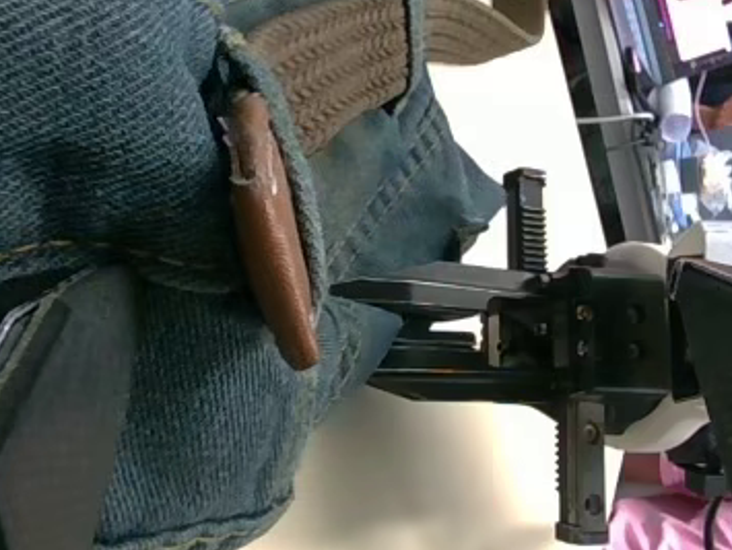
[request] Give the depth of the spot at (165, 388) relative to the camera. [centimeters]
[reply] The estimated depth of the spot at (165, 388) from the camera is 10.6 centimeters.
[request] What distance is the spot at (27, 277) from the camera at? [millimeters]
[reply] The spot at (27, 277) lies at roughly 89 millimeters from the camera.
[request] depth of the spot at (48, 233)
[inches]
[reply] Relative to the camera, the spot at (48, 233) sits at a depth of 3.6 inches.
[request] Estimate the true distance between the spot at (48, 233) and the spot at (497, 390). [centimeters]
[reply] The actual distance between the spot at (48, 233) and the spot at (497, 390) is close to 13.7 centimeters.
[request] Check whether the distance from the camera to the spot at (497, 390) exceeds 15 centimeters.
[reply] Yes.
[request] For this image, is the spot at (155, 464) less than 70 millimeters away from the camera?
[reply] No.
